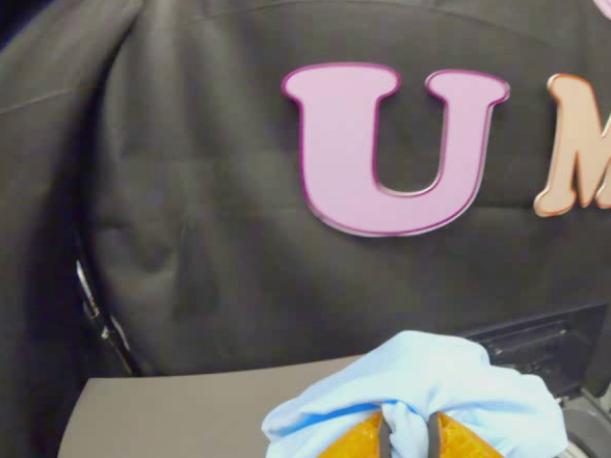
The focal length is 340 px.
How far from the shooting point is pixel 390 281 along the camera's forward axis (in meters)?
0.54

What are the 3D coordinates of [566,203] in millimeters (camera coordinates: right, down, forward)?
(464, -77, 490)

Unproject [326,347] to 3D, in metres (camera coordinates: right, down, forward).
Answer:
(0.030, 0.238, 0.572)

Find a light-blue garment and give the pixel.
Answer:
(423, 385)

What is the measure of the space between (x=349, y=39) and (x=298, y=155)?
204mm

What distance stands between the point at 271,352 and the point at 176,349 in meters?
0.18

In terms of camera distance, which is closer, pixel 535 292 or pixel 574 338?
pixel 574 338

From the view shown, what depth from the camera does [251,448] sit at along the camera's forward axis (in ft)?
1.20

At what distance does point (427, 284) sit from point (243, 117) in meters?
0.42

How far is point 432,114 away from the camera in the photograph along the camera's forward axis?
44.7 cm

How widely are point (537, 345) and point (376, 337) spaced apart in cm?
28.8

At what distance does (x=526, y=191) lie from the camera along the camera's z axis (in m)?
0.48

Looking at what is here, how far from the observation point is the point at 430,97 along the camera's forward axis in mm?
438

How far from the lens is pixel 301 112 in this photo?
1.463 feet

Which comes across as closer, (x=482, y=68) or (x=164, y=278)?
(x=482, y=68)

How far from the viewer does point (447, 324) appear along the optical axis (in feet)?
1.86

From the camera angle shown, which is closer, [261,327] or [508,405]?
[508,405]

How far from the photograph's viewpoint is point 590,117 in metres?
0.43
